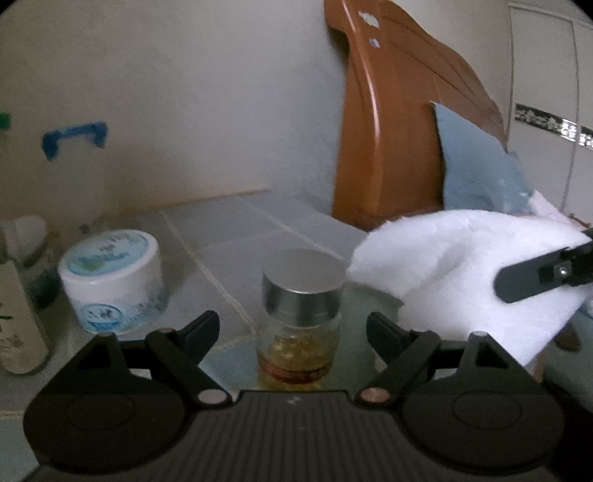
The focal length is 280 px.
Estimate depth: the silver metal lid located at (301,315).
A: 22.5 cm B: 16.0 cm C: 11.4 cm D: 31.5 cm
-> C
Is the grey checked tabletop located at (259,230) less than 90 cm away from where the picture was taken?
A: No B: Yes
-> B
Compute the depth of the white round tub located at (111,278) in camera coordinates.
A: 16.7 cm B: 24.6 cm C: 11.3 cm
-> A
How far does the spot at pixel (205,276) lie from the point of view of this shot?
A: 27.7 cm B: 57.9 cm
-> A
